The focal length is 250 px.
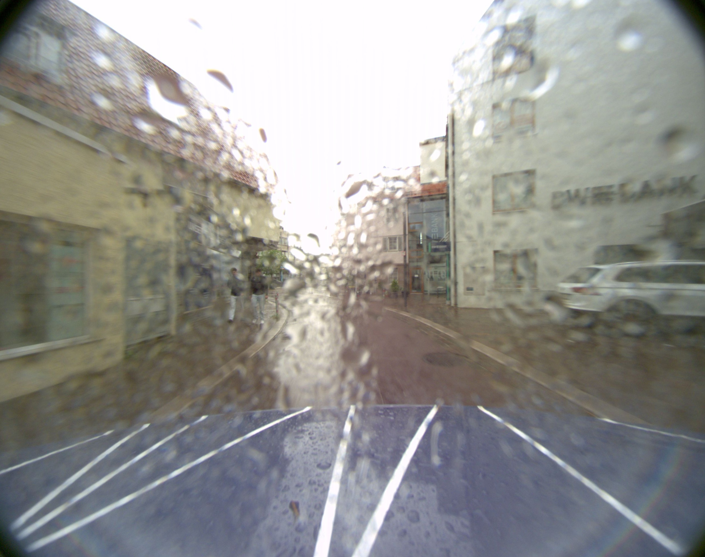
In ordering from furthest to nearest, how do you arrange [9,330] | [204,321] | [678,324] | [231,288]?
[231,288]
[204,321]
[678,324]
[9,330]

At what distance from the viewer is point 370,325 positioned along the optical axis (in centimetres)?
837

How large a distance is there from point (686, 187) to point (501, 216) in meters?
5.48

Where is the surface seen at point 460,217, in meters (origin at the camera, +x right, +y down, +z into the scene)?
(4.78, -2.86, 11.05)

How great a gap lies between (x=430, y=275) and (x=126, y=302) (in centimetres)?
1900

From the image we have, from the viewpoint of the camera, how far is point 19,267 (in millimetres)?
3906

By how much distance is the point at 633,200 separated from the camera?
8.92 metres

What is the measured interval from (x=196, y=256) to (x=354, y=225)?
15.8 metres

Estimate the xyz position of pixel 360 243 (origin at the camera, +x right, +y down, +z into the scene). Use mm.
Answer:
(564, -3356, 22171)

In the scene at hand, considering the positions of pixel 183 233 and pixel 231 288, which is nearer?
pixel 183 233

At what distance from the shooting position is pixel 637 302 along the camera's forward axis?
519cm

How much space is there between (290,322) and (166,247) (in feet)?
16.6

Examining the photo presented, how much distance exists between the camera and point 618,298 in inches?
210

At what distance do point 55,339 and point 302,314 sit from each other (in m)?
8.29

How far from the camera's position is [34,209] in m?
3.27

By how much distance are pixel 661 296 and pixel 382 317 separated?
712cm

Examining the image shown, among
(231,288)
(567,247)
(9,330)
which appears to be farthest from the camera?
(567,247)

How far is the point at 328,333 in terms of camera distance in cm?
756

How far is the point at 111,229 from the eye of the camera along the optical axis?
4211 mm

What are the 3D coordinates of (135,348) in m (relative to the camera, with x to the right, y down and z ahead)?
(-4.17, 1.29, 4.73)

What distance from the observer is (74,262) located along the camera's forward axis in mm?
3984

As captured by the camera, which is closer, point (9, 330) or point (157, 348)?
point (9, 330)
